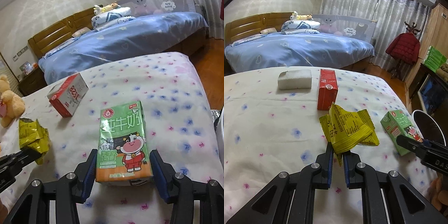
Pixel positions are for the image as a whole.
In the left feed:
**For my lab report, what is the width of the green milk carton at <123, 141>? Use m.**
~0.042 m.

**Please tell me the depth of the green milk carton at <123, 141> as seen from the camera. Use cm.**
~10.5 cm.

